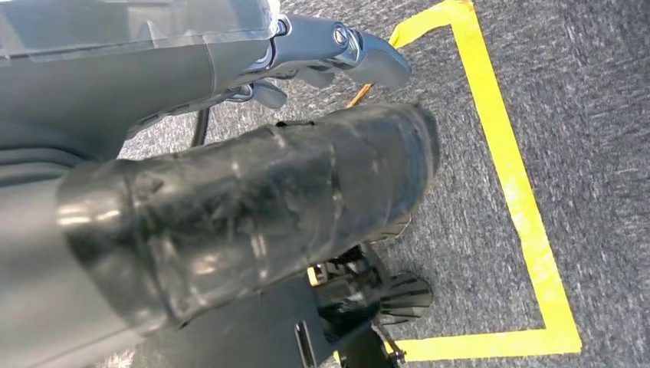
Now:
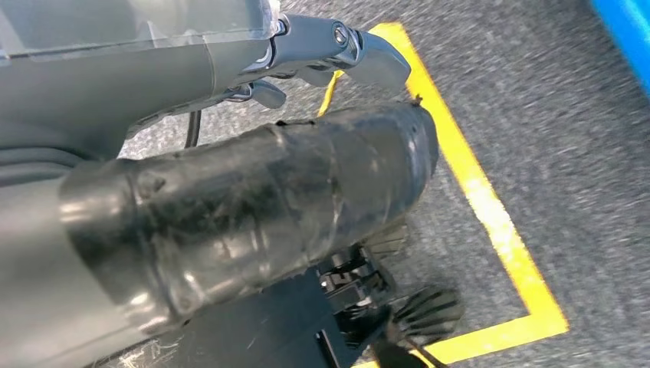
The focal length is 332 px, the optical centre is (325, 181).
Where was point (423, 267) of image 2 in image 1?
[444, 262]
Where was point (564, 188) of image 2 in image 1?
[613, 210]
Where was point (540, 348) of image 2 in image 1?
[547, 362]
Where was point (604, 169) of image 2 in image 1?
out of view
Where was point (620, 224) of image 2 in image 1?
out of view
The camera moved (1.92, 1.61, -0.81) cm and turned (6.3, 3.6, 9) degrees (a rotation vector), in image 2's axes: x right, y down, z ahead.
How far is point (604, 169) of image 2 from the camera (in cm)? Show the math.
Match in image 1: out of view, so can't triangulate
Estimated depth ≈ 39.2 cm
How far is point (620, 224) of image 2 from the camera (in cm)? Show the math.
Match in image 1: out of view, so can't triangulate
Estimated depth ≈ 38.8 cm
